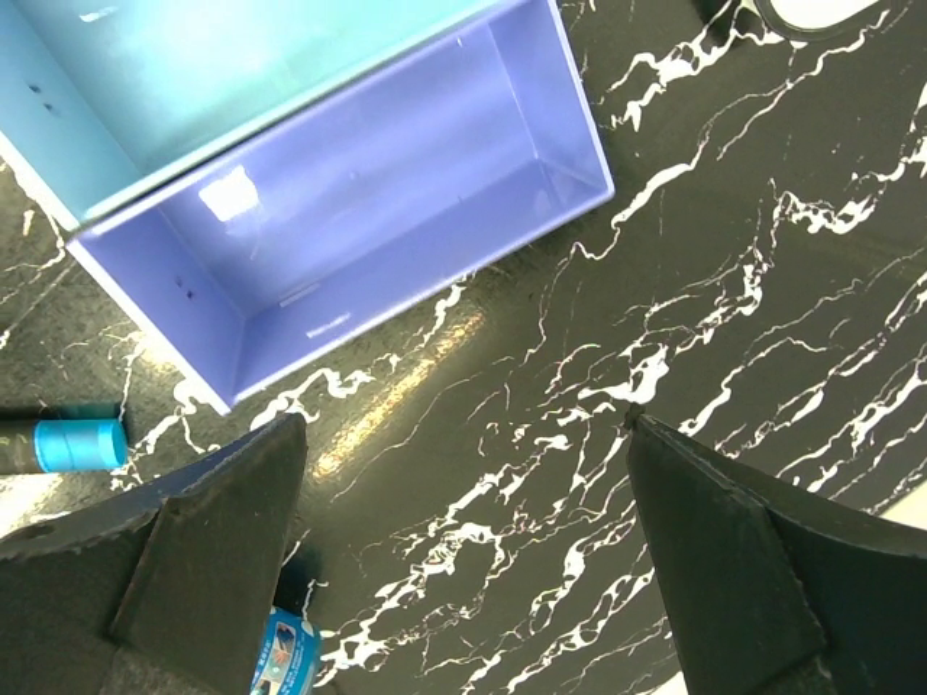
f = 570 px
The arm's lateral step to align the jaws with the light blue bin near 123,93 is 13.4 centimetres left.
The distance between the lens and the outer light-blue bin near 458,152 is 25.8 centimetres.
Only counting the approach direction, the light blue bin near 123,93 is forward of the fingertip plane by 14.0 centimetres.
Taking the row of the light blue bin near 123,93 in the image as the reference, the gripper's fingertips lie below it.
